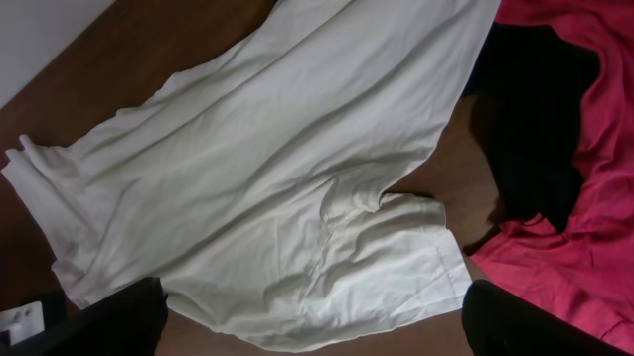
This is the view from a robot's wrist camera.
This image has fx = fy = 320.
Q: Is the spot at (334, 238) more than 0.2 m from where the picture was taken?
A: Yes
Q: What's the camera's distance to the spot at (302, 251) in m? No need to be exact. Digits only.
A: 0.40
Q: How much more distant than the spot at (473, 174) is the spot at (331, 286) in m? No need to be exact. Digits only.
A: 0.05
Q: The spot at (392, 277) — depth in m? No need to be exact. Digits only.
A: 0.38
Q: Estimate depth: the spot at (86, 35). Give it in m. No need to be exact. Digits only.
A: 0.43
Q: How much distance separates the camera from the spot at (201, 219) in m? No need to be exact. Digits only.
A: 0.43
